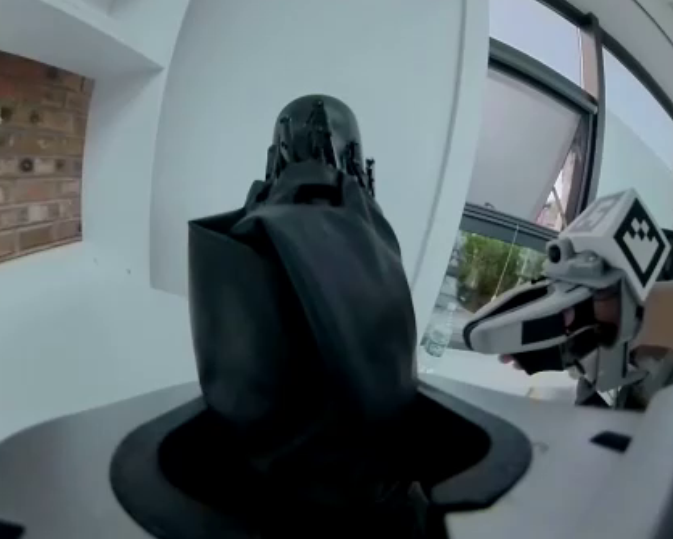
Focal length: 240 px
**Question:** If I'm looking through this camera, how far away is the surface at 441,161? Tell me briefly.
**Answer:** The depth is 725 millimeters.

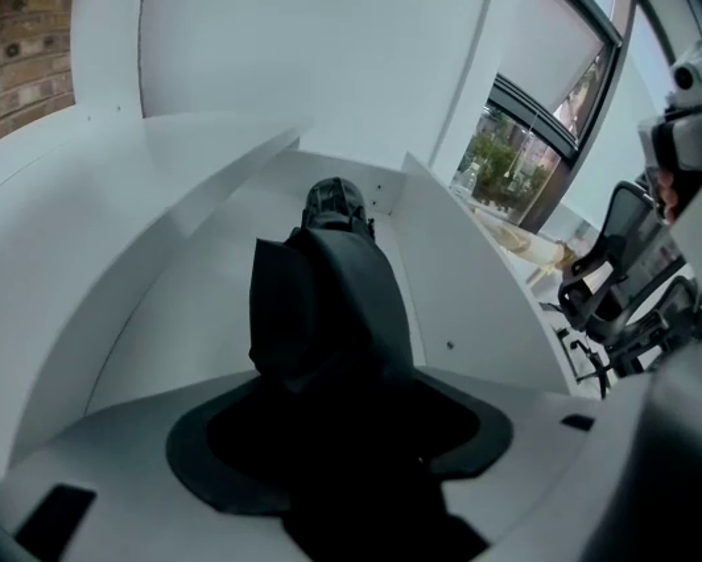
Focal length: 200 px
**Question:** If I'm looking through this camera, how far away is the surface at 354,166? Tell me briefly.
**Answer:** The depth is 289 millimeters.

